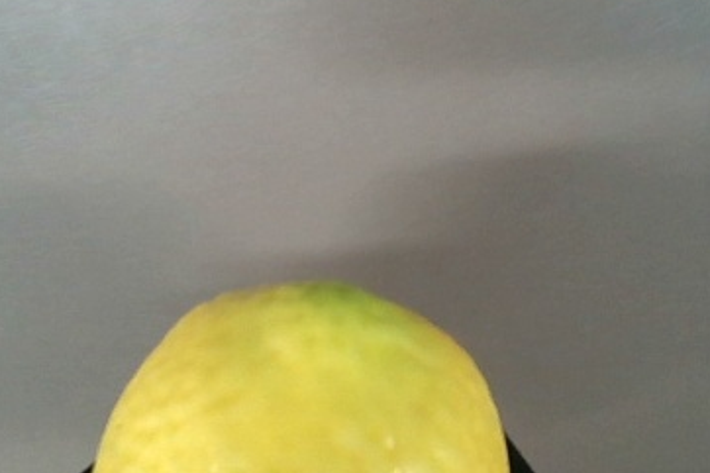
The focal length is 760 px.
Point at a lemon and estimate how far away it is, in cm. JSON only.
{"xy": [301, 464], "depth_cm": 9.1}
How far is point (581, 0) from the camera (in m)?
0.223
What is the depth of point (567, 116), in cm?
23.0
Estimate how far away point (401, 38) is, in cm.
22.5
